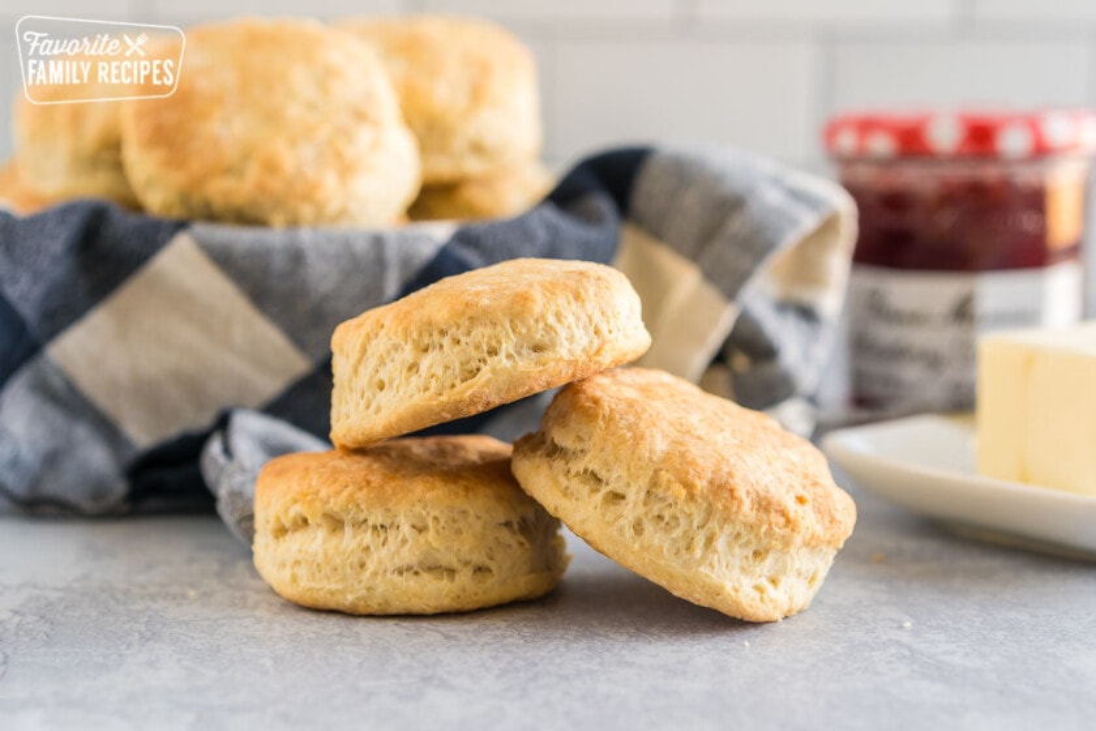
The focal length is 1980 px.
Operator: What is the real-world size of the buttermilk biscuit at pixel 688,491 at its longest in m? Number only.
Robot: 0.062
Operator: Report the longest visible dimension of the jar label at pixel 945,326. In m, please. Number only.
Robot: 0.072
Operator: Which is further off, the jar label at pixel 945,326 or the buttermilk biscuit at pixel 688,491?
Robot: jar label
